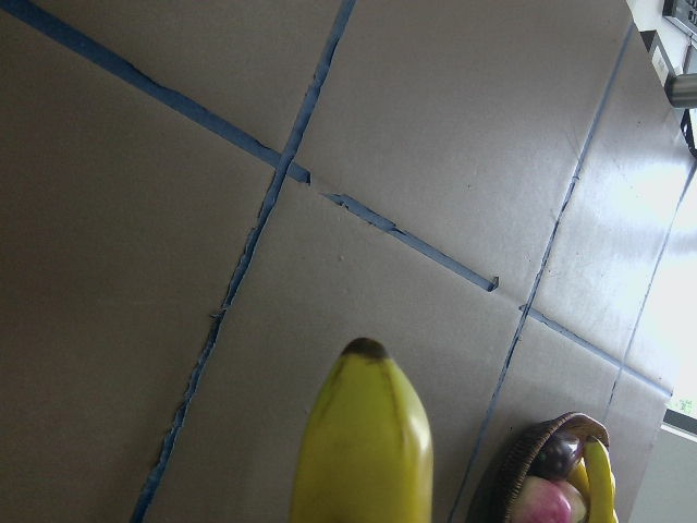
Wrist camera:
Check whether the distance from the camera to the point at column 47, row 406 is below 400 millimeters. Reply YES or NO. YES
What's the z-distance of the point at column 449, row 266 from the camera, in millimetres? about 494 millimeters
Estimate the distance from the camera to the point at column 78, row 121. In millimetres, please. about 259 millimeters
